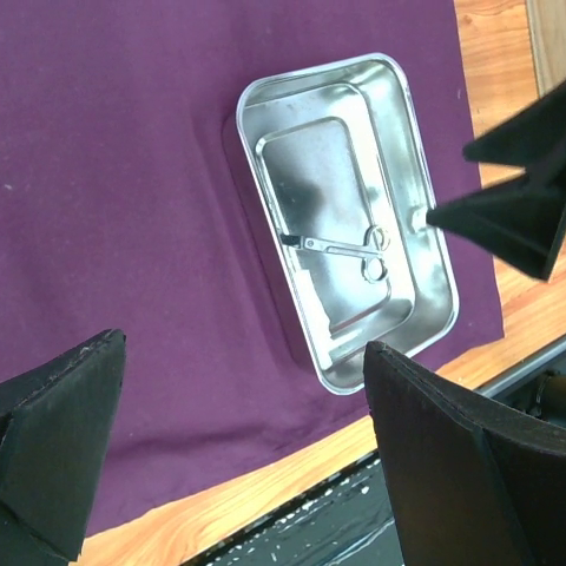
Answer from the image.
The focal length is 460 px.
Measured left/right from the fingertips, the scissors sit 114 mm right.
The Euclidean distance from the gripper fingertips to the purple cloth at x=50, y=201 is 206 mm.
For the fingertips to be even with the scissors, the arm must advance 200 mm.
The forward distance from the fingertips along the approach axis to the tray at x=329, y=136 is 267 mm.
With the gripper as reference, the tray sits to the right.
